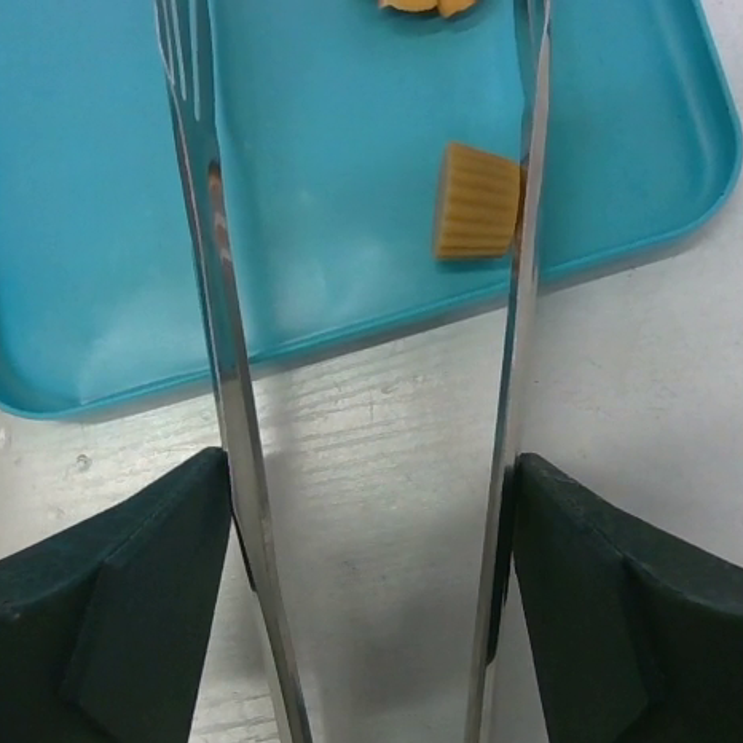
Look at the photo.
1. Taking max over x of the image's centre point and the tray at (62, 209), which would be picked, the centre or the object? Format: JSON
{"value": "the centre"}
2. Would a person facing the camera need to reach to their left to get the tray at (62, 209)? Format: JSON
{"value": "no"}
